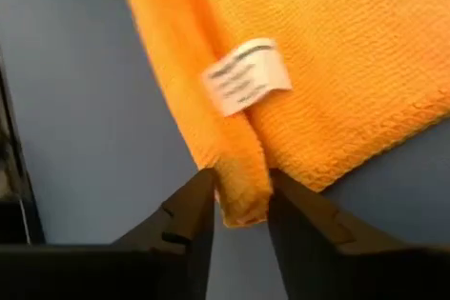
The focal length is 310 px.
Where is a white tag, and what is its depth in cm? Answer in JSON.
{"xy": [247, 77], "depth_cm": 10.6}
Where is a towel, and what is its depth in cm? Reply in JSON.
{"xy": [360, 62], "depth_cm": 9.5}
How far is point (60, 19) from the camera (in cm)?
21.6
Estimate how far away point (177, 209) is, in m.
0.072
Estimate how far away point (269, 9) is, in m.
0.115
